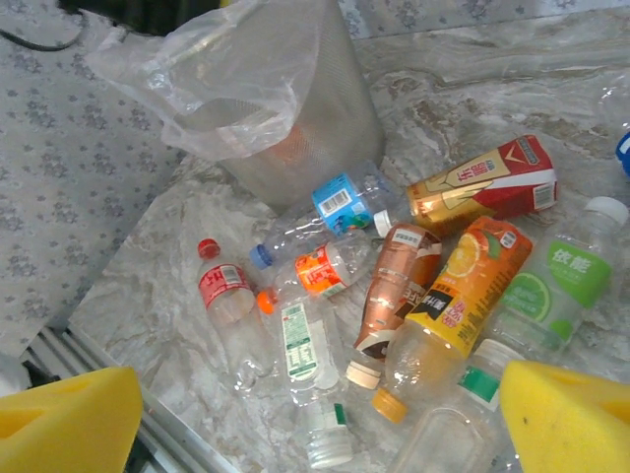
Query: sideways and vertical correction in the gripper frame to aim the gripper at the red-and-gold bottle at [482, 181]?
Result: The sideways and vertical offset from the gripper's axis to the red-and-gold bottle at [482, 181] is 16.3cm to the right and 3.9cm down.
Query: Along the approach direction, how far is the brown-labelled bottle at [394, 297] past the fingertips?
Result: The brown-labelled bottle at [394, 297] is 24.1cm ahead.
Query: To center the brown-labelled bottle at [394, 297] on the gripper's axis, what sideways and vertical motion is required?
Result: The alignment correction needed for the brown-labelled bottle at [394, 297] in gripper coordinates is 7.5cm to the right and 13.8cm down.
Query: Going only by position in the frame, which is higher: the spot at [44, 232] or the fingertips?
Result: In the frame, the spot at [44, 232] appears higher than the fingertips.
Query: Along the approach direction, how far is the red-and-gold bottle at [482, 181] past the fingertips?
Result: The red-and-gold bottle at [482, 181] is 29.3cm ahead.
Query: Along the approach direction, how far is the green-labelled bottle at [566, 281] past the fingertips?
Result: The green-labelled bottle at [566, 281] is 18.9cm ahead.
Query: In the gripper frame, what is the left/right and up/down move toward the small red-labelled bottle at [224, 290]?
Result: It's 11.1cm to the left and 18.6cm down in the gripper's frame.
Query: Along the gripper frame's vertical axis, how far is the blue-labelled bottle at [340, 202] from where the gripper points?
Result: In the end effector's frame, the vertical correction needed to align with the blue-labelled bottle at [340, 202] is 8.1cm down.
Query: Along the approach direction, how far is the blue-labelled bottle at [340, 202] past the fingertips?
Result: The blue-labelled bottle at [340, 202] is 34.7cm ahead.
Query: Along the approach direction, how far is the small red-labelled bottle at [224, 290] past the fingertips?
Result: The small red-labelled bottle at [224, 290] is 32.6cm ahead.
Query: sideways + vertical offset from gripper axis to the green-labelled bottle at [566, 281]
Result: The alignment correction needed for the green-labelled bottle at [566, 281] in the gripper frame is 19.9cm to the right and 8.9cm down.
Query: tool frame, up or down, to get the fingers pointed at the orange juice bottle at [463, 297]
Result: For pointing at the orange juice bottle at [463, 297], the required vertical shift in gripper coordinates is down.
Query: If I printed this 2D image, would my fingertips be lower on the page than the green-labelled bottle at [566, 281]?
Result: Yes.
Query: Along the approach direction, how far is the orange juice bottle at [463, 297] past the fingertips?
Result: The orange juice bottle at [463, 297] is 21.0cm ahead.
